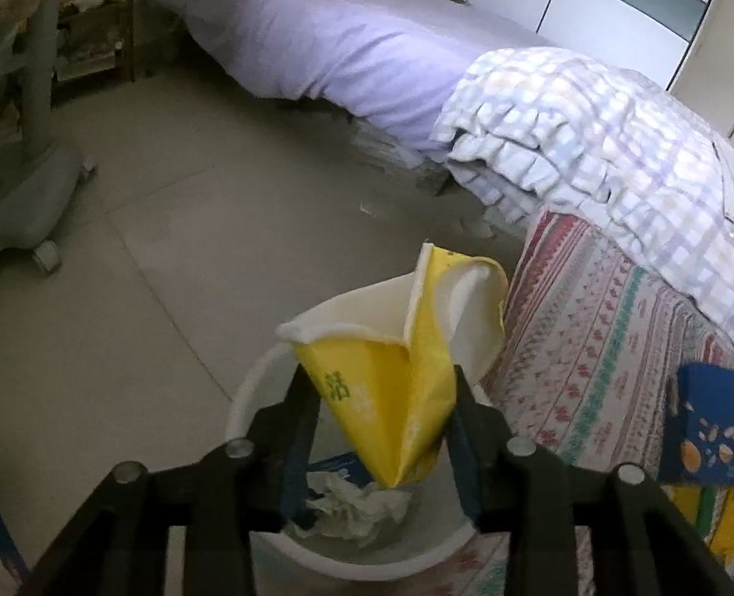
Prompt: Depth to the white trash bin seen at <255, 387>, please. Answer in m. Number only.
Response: 0.246

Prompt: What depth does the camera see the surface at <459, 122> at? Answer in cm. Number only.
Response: 48.5

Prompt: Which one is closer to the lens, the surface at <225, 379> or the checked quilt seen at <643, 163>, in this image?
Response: checked quilt seen at <643, 163>

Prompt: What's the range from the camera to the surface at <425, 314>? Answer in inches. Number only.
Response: 4.2

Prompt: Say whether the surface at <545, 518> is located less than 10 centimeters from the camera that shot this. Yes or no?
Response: yes

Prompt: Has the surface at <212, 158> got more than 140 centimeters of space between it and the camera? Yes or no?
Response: no

